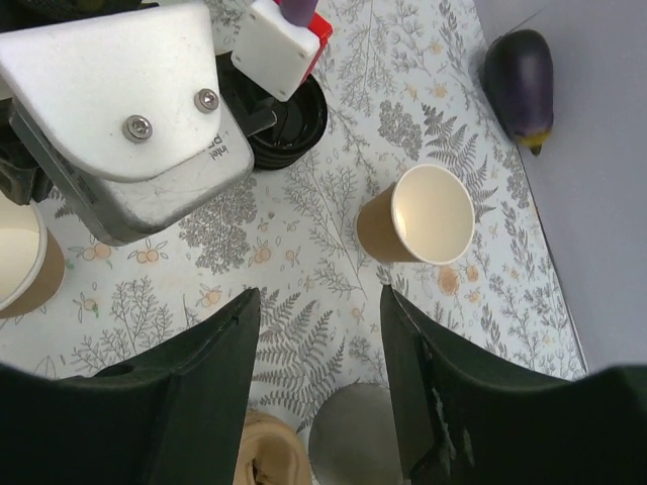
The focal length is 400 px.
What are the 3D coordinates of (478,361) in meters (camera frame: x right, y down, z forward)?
(0.032, 0.024, 0.082)

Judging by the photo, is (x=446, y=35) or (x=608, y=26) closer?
(x=608, y=26)

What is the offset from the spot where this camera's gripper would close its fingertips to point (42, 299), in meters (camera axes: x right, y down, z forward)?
(-0.193, 0.017, 0.123)

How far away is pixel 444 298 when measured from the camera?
444 millimetres

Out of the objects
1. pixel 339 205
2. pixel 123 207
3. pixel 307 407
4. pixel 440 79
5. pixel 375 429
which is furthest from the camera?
pixel 440 79

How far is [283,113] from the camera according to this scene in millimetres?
346

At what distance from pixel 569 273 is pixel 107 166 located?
591 millimetres

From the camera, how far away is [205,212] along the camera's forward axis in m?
0.348

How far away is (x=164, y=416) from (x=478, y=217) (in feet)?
1.561

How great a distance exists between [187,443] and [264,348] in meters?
0.288

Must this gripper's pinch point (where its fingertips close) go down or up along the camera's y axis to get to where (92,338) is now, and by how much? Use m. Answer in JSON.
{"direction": "down", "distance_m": 0.051}

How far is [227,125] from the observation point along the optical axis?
0.333ft

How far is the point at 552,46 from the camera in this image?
483 millimetres

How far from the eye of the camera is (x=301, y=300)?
375 millimetres

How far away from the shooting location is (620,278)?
1.580ft

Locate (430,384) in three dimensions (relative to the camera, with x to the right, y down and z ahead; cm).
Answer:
(2.2, 2.8, 8.1)

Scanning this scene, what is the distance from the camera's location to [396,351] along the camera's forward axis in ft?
0.384

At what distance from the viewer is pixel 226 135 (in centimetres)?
10.1

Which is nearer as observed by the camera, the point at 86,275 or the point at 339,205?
the point at 86,275

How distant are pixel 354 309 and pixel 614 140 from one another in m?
0.358

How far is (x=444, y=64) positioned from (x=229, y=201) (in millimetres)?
330

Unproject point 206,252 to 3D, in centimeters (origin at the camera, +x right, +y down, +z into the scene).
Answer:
(-10.2, 0.4, 34.4)

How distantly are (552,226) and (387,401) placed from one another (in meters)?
0.368

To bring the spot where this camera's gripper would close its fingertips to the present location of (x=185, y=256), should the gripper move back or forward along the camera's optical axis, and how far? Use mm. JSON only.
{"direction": "forward", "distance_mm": 187}

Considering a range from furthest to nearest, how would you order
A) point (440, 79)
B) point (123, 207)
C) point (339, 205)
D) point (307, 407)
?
1. point (440, 79)
2. point (339, 205)
3. point (307, 407)
4. point (123, 207)

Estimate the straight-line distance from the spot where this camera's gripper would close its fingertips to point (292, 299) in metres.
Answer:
0.225
